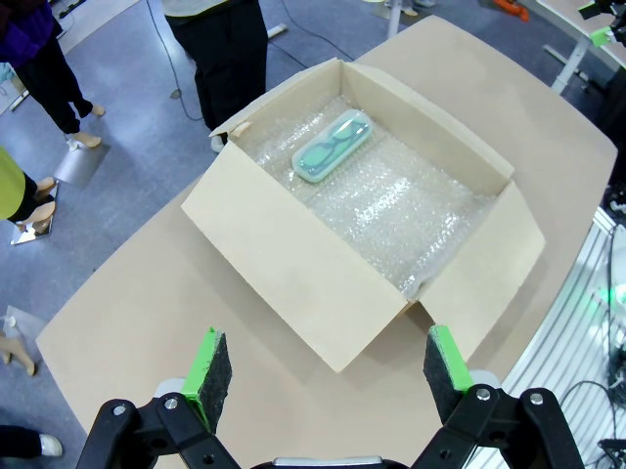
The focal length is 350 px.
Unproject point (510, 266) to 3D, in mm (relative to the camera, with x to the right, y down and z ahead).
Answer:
(280, 37, 451)

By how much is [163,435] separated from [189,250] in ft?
1.628

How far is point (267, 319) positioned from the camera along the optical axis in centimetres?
51.4

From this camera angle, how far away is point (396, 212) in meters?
0.560

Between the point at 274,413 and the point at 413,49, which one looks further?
the point at 413,49

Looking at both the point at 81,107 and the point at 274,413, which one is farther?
the point at 81,107

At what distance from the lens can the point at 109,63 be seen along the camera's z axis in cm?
207.6

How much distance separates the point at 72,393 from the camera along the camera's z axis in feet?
1.524

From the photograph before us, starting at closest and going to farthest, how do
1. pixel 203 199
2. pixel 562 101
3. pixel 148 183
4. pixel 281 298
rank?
pixel 281 298, pixel 203 199, pixel 562 101, pixel 148 183

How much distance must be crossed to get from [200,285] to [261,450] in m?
0.268

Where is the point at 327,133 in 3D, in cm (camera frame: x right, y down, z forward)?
(2.4, -18.4, 59.2)

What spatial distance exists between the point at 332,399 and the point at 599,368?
24.64 inches

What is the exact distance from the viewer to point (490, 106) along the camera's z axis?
65.5cm

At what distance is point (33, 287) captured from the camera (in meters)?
1.455

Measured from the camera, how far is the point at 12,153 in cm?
182.7

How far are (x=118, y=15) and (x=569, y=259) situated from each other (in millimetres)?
3503

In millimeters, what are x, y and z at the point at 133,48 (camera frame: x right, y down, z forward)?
(-1327, -1418, 2119)

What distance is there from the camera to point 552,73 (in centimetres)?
190.2

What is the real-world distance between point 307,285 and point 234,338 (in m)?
0.150

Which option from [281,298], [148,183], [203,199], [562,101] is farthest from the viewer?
[148,183]

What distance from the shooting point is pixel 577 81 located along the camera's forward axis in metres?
1.876

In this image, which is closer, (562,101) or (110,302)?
(110,302)

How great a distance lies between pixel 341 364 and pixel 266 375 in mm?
124
